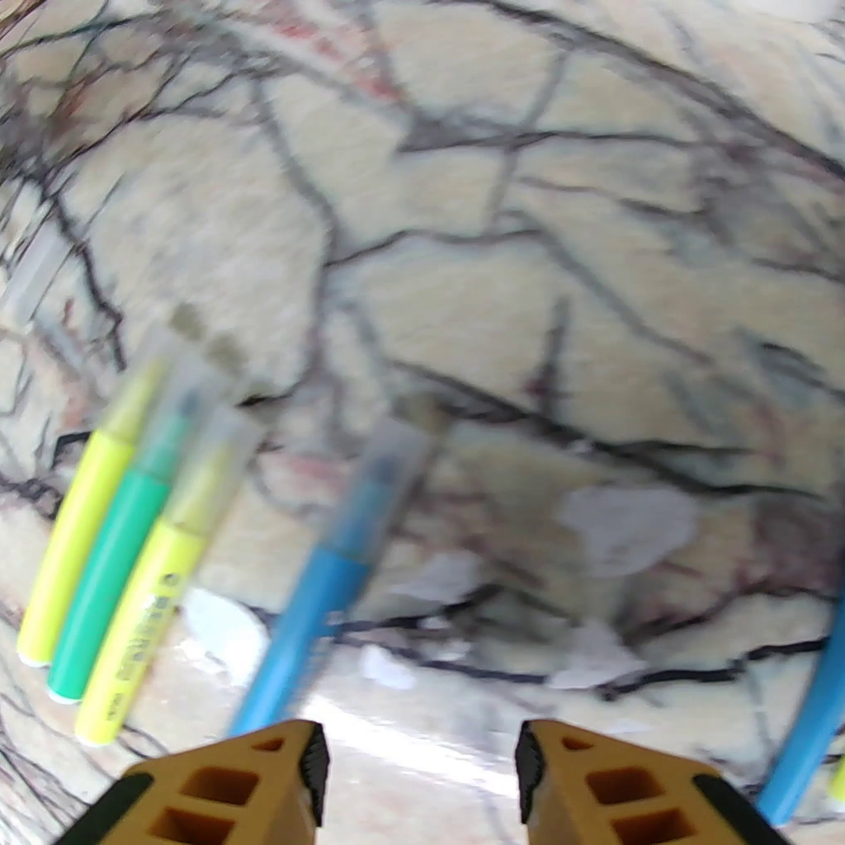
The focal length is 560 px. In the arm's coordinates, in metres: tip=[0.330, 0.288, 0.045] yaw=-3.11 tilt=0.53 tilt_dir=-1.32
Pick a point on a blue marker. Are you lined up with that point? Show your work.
Blue marker: at (304, 611)
Where the gripper would land: (458, 624)
Error right in the picture ≈ -0.037 m
Error up in the picture ≈ 0.004 m
Picture right, in the arm's axes = (cos(yaw), sin(yaw)) = (cos(-3.11), sin(-3.11)) = (-1.000, -0.032)
Picture up, in the arm's axes = (-sin(yaw), cos(yaw)) = (0.032, -1.000)
Move = error right × picture right + error up × picture up = -0.037 × (-1.000, -0.032) + 0.004 × (0.032, -1.000) = (0.037, -0.003) m
Target = tip + move = (0.330, 0.288) + (0.037, -0.003) = (0.367, 0.285) m
Length of the move = √(0.037² + (-0.003)²) = 0.037 m
Lined up (within 0.02 m)? 0.037 ≥ 0.02, so no
